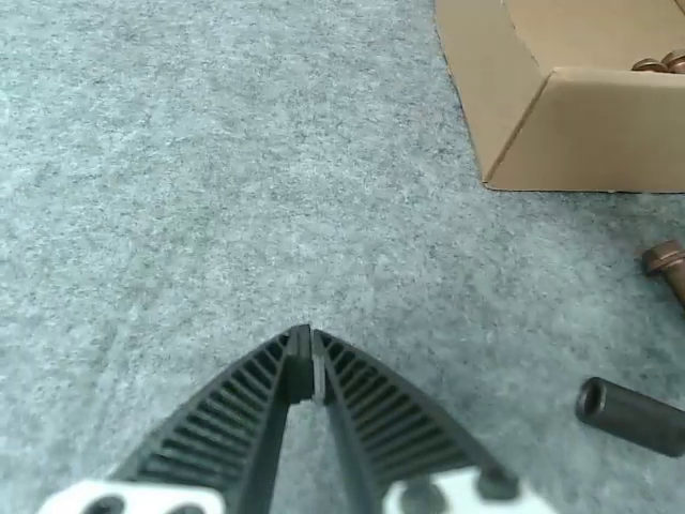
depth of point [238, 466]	0.084 m
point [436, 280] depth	0.205 m
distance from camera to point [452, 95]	0.266 m
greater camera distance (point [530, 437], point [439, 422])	Point [530, 437]
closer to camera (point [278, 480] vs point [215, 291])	Point [278, 480]
